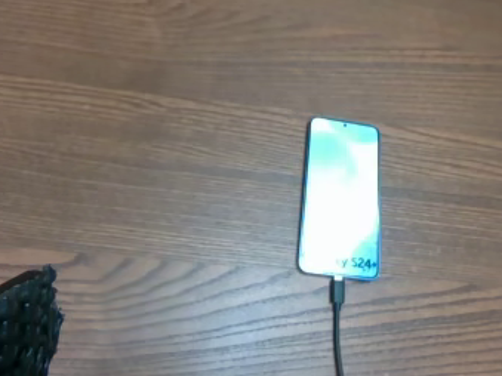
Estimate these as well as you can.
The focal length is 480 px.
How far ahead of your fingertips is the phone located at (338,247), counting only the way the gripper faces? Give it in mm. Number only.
281
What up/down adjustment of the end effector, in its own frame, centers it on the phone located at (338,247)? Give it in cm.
down 22.4
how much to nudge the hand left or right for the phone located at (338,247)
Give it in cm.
right 4.6
